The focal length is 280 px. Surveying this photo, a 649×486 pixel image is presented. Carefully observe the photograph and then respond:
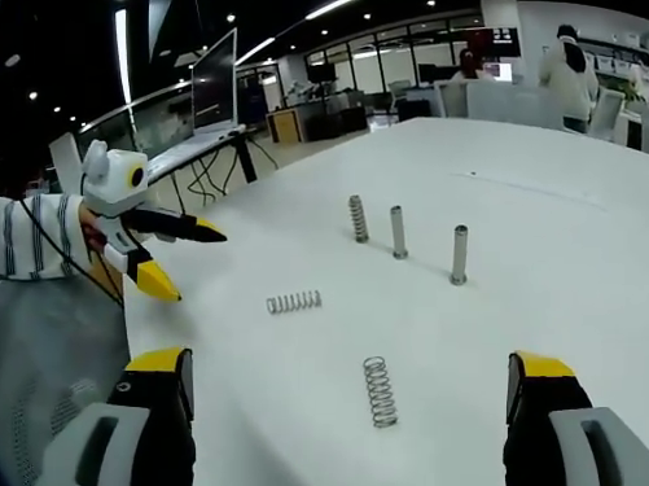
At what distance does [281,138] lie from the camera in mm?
4977

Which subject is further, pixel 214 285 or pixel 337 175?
pixel 337 175

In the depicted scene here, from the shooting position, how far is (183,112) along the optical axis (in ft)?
16.155

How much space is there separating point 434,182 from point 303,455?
1.461ft

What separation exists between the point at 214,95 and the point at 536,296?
0.761 m

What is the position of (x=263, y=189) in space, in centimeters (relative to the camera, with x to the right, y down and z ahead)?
(-14.0, -12.0, 60.8)

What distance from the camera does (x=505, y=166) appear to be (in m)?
0.448

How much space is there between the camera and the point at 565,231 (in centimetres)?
24.6

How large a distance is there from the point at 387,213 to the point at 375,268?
12.7cm

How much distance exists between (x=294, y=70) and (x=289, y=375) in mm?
6591

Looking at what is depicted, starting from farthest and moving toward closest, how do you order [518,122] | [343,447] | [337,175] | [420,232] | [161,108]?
[161,108]
[518,122]
[337,175]
[420,232]
[343,447]

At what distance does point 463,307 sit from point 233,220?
16.41 inches

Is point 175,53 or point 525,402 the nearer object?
point 525,402

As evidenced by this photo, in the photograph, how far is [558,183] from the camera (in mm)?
346

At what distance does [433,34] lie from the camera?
4078 millimetres

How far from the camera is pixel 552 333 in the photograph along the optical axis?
155 millimetres

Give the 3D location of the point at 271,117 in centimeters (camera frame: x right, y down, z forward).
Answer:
(-106.8, -243.0, 488.0)

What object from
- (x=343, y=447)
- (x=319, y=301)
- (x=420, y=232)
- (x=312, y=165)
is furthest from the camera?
(x=312, y=165)

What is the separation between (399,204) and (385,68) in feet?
19.502

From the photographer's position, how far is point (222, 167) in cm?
393.6

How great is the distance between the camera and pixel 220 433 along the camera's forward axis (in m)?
0.160

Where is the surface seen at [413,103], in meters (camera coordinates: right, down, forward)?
(1.470, -2.356, 4.004)

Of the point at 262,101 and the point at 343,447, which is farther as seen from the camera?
the point at 262,101
